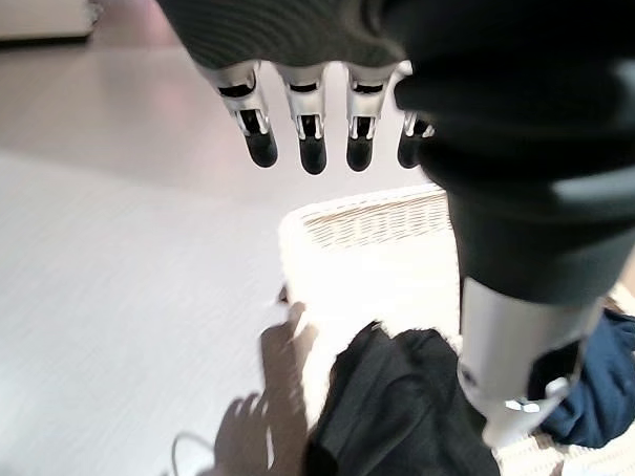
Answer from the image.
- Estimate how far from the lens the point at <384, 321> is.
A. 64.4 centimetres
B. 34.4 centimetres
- B
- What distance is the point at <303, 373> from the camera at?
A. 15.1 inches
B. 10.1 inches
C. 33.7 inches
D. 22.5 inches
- B
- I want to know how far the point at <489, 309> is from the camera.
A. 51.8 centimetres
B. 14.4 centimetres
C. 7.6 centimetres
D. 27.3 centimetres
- C
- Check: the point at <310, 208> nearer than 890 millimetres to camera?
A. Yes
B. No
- A
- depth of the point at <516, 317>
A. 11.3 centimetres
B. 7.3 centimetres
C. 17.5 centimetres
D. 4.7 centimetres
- B
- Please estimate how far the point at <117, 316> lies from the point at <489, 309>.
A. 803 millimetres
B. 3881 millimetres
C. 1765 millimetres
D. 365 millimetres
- D
